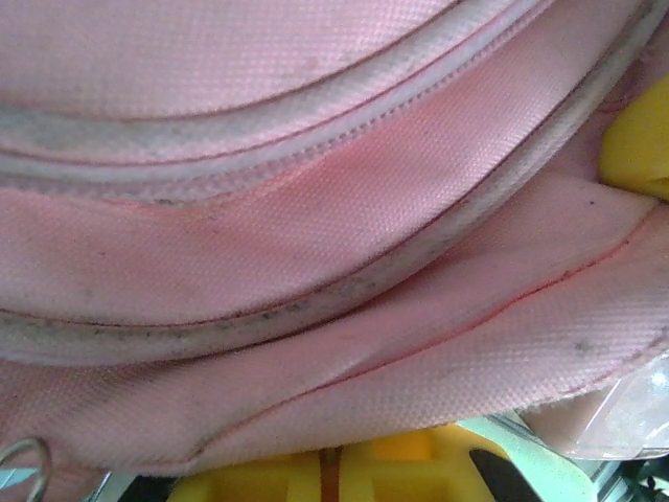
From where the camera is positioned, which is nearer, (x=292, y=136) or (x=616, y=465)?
(x=292, y=136)

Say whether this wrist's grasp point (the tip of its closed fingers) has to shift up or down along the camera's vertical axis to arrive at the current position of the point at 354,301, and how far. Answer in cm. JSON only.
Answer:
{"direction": "up", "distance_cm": 2.5}

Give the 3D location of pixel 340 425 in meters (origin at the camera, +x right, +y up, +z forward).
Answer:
(0.001, -0.026, 0.061)

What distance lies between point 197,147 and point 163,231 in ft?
0.054

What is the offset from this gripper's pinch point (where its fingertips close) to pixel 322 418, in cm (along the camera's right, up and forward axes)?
(-0.3, 1.0, -3.2)

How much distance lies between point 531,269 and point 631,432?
6.63 inches

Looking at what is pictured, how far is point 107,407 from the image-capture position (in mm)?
69

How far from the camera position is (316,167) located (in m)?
0.075

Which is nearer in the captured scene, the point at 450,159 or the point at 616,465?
the point at 450,159

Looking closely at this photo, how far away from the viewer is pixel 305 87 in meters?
0.066

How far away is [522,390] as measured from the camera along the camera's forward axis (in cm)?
6.3

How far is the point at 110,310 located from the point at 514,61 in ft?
0.294

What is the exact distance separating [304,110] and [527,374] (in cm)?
5.5

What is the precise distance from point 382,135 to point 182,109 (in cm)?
3.6

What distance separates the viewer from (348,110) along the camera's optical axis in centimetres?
6.9

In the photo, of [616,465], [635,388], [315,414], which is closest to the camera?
[315,414]

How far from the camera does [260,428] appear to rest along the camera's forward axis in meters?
0.062

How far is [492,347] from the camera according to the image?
0.214 ft

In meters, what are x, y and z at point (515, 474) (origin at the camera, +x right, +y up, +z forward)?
(0.026, -0.032, 0.058)

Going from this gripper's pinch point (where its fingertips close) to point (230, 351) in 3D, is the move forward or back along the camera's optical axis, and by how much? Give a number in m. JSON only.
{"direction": "back", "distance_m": 0.019}

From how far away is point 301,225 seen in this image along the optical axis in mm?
74

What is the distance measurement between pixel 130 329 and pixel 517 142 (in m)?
0.081

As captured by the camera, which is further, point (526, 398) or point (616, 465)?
point (616, 465)

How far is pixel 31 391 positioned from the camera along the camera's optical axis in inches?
2.79

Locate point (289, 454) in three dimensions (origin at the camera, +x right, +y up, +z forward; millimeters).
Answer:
(-6, -31, 61)

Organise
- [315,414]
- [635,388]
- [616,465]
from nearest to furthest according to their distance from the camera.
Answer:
[315,414]
[635,388]
[616,465]

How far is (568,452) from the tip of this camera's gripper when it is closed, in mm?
154
